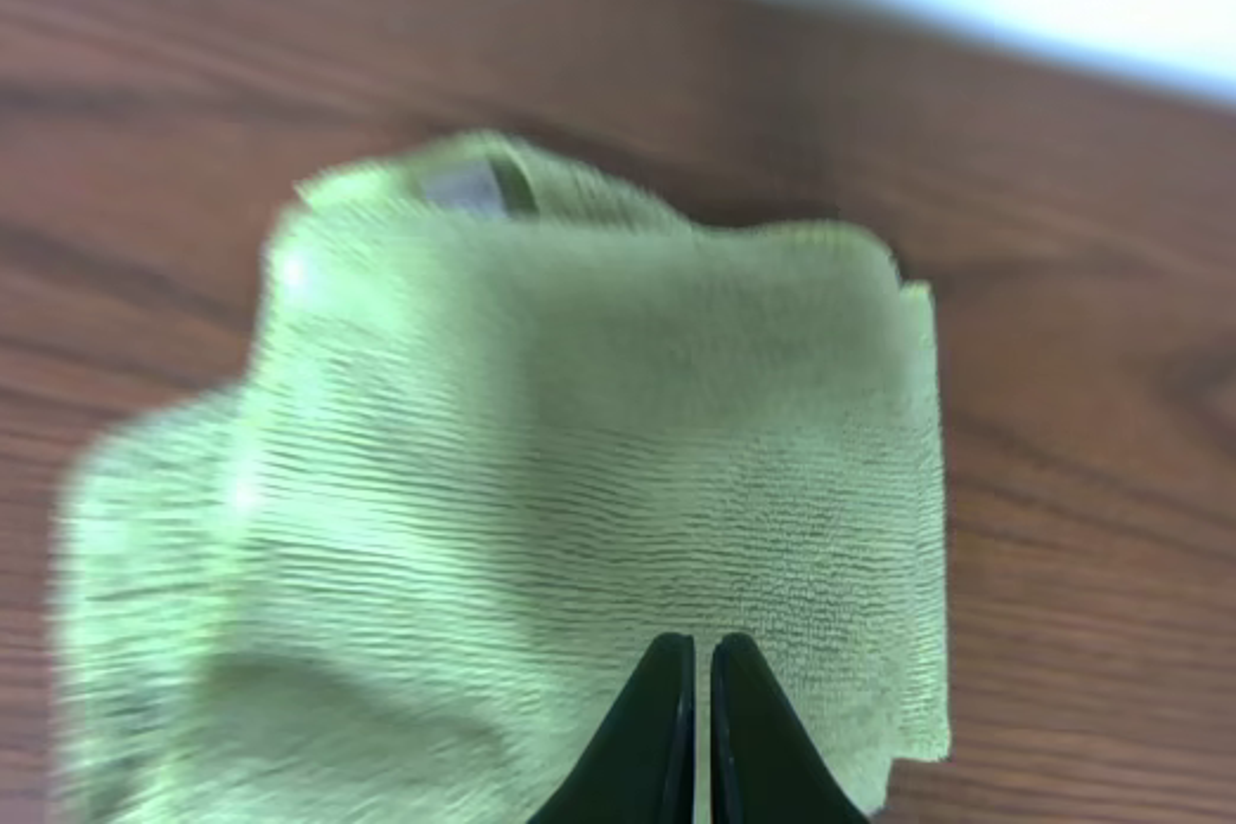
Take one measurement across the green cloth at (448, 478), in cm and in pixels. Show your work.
True span ≈ 21.9 cm
Edges: (69, 489), (940, 466)
Span in the image = √((940 − 69)² + (489 − 466)²) = 871 px
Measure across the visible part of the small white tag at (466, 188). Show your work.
True span ≈ 2.0 cm
Edges: (422, 188), (498, 188)
Span in the image = 498 − 422 = 76 px
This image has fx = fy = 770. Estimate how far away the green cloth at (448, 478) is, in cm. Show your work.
Distance = focal length × true span ÷ span in the image = 770 × 21.9 ÷ 871 = 19.4 cm
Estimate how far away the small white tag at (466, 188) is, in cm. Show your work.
Distance = focal length × true span ÷ span in the image = 770 × 2.0 ÷ 76 = 20.3 cm
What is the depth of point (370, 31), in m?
0.217
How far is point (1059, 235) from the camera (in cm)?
24.7
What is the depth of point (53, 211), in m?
0.198
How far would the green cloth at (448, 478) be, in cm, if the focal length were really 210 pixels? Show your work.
Distance = focal length × true span ÷ span in the image = 210 × 21.9 ÷ 871 = 5.3 cm
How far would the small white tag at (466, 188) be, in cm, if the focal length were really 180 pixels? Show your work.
Distance = focal length × true span ÷ span in the image = 180 × 2.0 ÷ 76 = 4.7 cm
